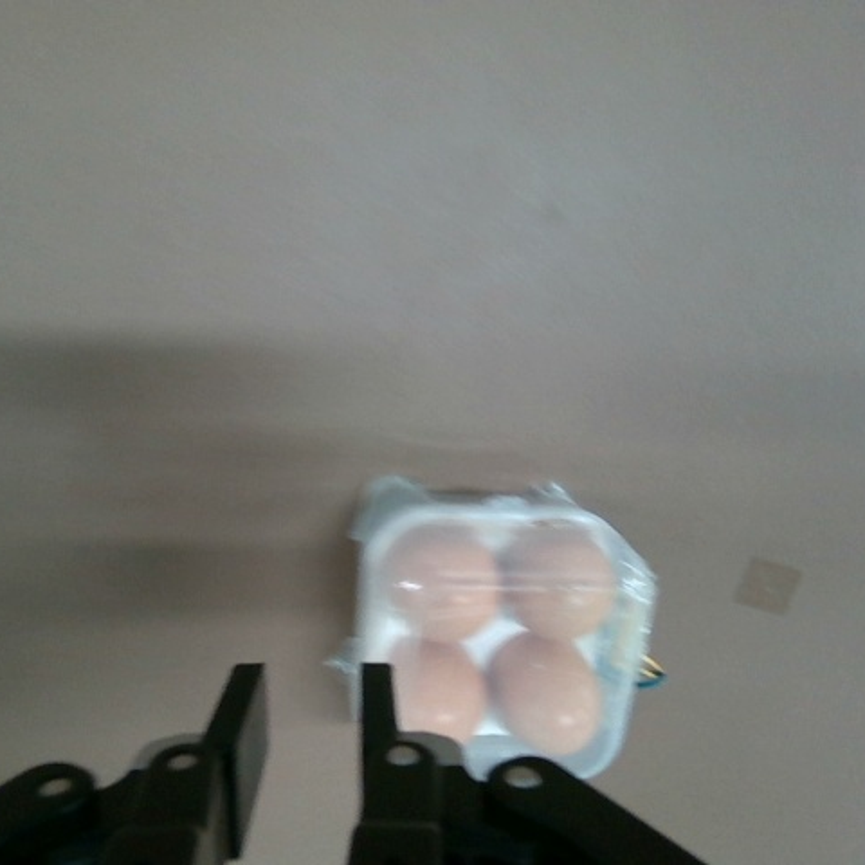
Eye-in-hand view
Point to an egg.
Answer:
<435, 692>
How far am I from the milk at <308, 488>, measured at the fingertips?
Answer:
I can't spot any milk.
